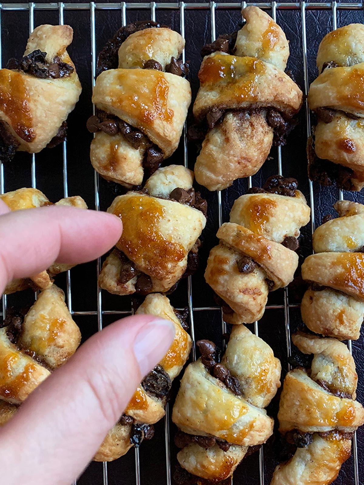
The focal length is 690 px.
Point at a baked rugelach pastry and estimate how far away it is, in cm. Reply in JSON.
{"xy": [244, 100], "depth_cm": 25.7}
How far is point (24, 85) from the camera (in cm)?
25.8
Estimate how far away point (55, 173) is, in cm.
27.9
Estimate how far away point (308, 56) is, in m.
0.288
